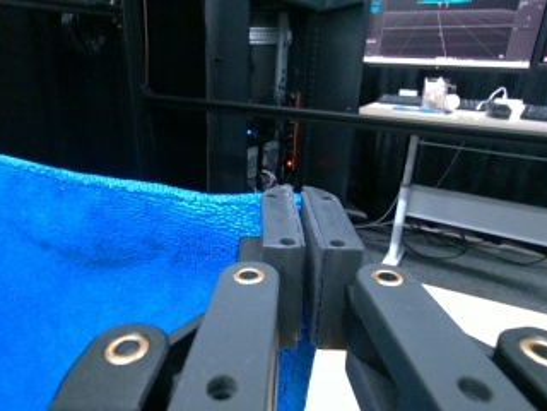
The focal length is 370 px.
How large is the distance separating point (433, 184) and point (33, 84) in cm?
175.7

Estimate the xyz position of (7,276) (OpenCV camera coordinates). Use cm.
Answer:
(-14.8, 3.9, 20.2)

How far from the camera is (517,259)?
181.1 centimetres

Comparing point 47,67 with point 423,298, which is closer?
point 423,298

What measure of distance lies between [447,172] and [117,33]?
5.209 feet

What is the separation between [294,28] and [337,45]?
1.362 feet

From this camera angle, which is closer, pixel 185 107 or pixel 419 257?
pixel 185 107

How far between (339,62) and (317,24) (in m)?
0.388

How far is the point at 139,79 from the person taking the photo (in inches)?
56.36

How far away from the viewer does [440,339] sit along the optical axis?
0.055 metres

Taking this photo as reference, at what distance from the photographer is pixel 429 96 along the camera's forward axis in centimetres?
121.1

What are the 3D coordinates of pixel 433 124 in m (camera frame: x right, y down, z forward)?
(0.437, -0.222, 1.023)

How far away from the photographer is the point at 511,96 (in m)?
1.516

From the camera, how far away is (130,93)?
56.20 inches

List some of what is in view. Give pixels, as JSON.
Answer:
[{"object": "towel", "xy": [58, 274]}]

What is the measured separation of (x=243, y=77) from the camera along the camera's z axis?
1568 millimetres

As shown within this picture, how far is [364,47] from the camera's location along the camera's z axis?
1426 mm

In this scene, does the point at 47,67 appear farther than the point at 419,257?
No
